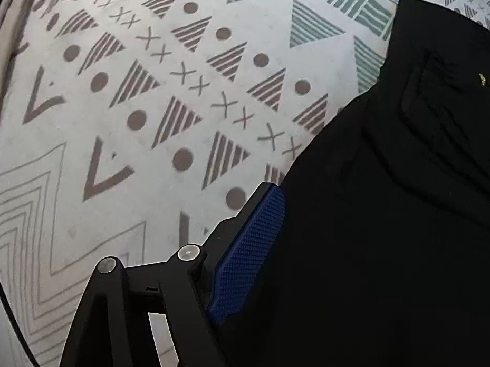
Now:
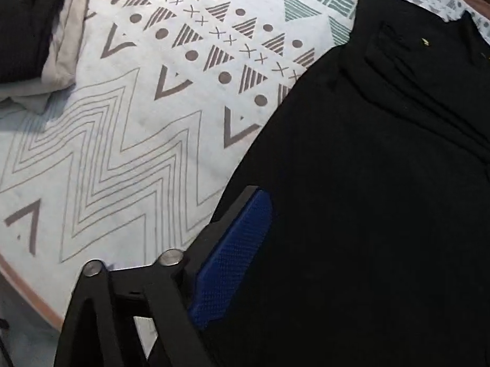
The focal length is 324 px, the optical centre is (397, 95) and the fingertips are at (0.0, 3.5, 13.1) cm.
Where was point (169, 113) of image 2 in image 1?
[103, 224]
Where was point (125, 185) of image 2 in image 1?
[62, 324]
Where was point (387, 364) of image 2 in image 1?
out of view
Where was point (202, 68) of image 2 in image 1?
[150, 143]
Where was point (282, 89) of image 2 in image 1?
[271, 175]
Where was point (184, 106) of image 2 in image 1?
[123, 212]
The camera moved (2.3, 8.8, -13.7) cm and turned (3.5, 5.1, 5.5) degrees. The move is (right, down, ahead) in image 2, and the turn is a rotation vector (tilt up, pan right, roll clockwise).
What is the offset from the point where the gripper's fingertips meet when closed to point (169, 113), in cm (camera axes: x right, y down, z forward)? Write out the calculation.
In image 1: (103, 224)
Lens distortion: too large to triangulate
Depth ≈ 24.2 cm
Right of the camera ≈ -20.8 cm
Down from the camera ≈ 1.6 cm
From the fingertips = (right, down, depth) − fingertips = (-20.8, 1.6, 24.2) − (0.0, 3.5, 13.1) = (-20.8, -1.9, 11.1) cm
Between the fingers? no
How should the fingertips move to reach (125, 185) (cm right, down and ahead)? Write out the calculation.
In image 1: (62, 324)
Lens distortion: too large to triangulate
Depth ≈ 17.9 cm
Right of the camera ≈ -21.2 cm
Down from the camera ≈ 7.0 cm
From the fingertips = (right, down, depth) − fingertips = (-21.2, 7.0, 17.9) − (0.0, 3.5, 13.1) = (-21.2, 3.5, 4.8) cm
Between the fingers? no
